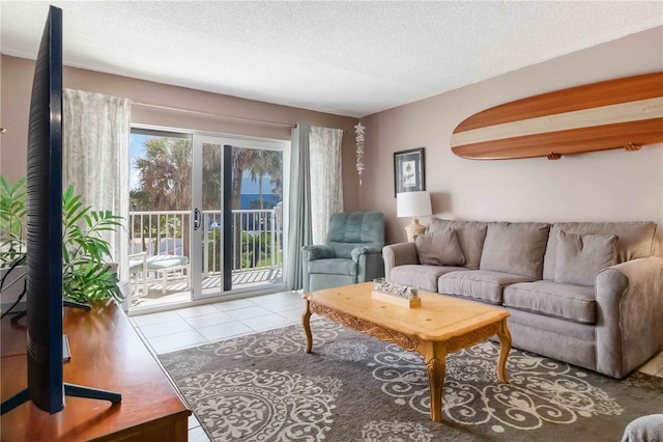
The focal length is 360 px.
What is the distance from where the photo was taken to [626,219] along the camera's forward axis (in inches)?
115

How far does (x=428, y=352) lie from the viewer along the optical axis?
1.80m

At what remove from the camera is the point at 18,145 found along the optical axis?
3160 millimetres

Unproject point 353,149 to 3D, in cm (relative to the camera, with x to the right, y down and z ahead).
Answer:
(33, -105, 536)

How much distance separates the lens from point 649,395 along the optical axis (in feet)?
6.56

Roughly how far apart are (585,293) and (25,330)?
2901 mm

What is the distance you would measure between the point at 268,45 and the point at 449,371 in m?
2.80

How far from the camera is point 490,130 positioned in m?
3.71

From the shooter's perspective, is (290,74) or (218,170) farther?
(218,170)

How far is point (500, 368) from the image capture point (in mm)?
2184

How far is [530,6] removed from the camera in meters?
2.43

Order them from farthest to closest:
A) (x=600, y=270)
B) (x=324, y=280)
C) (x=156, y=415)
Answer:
(x=324, y=280) → (x=600, y=270) → (x=156, y=415)

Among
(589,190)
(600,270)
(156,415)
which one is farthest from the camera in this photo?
(589,190)

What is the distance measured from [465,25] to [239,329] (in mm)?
3078

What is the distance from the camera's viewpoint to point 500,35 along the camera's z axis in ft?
9.34

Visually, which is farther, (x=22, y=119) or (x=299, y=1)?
(x=22, y=119)

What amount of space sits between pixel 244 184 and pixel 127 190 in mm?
1359

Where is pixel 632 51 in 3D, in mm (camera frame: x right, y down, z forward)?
(2367, -1332, 2861)

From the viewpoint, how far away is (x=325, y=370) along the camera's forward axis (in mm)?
2369

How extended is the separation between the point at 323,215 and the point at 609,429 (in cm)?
367

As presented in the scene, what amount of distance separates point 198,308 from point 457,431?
10.2 ft

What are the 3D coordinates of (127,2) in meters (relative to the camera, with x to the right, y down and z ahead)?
(-1.33, -1.43, 2.38)

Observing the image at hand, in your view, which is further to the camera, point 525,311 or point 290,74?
point 290,74
